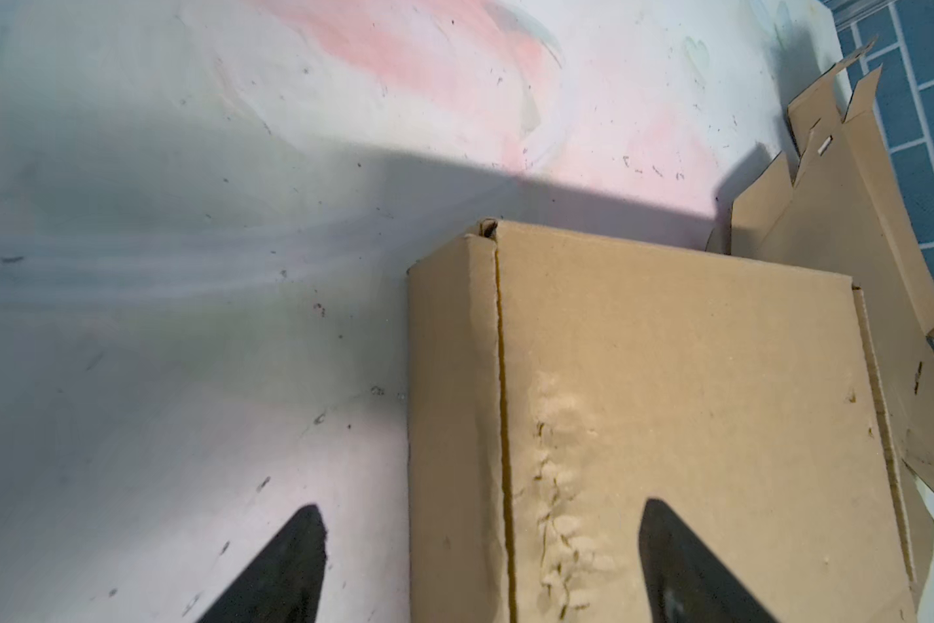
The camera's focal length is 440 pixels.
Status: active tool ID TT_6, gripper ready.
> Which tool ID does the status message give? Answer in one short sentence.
The active tool ID is TT_6.
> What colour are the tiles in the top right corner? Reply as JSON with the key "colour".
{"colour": "blue"}
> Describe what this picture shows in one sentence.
Two dark gripper fingers are at the bottom edge, near a closed cardboard box with a creased face, with more cut cardboard beside it, on a pale, stained and scuffed surface.
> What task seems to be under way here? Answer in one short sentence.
The gripper seems to be approaching or handling a cardboard box.
> Tell me the distance between the camera and the crumpled dent at column 561, row 450. A rough figure will do.
I'd estimate 13 cm.
> Sideways, where's the crumpled dent at column 561, row 450 compared to the fingertips? A rough figure will do.
3 cm to the right, more or less.
